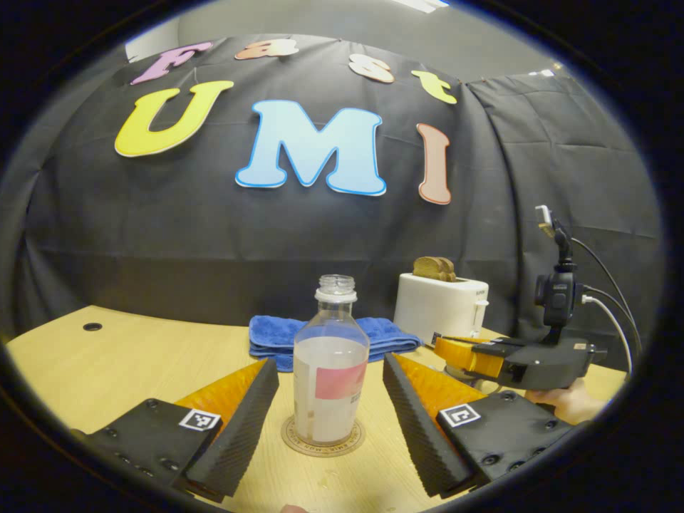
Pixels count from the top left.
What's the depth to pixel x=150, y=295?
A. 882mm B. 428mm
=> B.
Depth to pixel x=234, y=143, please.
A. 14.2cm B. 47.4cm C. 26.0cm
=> B.
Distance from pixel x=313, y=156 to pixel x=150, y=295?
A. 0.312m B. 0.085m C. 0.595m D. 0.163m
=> C.
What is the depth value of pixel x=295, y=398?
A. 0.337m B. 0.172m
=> B.
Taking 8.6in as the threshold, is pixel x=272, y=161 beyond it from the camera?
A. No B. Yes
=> B.
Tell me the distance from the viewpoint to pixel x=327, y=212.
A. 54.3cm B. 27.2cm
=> A.
